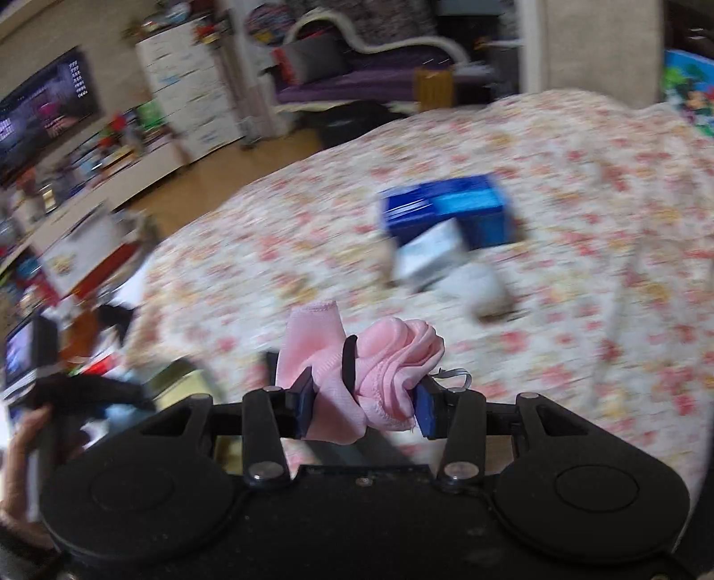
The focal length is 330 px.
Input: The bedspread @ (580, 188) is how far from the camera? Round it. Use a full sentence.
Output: By my estimate, the bedspread @ (580, 188) is 17 inches from the camera.
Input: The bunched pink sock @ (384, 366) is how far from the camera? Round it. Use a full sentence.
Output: By my estimate, the bunched pink sock @ (384, 366) is 5 inches from the camera.
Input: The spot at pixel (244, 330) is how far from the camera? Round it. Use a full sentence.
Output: By my estimate, the spot at pixel (244, 330) is 15 inches from the camera.
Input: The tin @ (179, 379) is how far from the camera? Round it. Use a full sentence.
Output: By my estimate, the tin @ (179, 379) is 17 inches from the camera.
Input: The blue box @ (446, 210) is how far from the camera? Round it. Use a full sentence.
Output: By my estimate, the blue box @ (446, 210) is 14 inches from the camera.
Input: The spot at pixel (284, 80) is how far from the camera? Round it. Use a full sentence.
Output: By my estimate, the spot at pixel (284, 80) is 73 inches from the camera.
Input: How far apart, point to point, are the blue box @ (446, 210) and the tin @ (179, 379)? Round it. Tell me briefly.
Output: Straight-line distance, the blue box @ (446, 210) to the tin @ (179, 379): 17 inches.
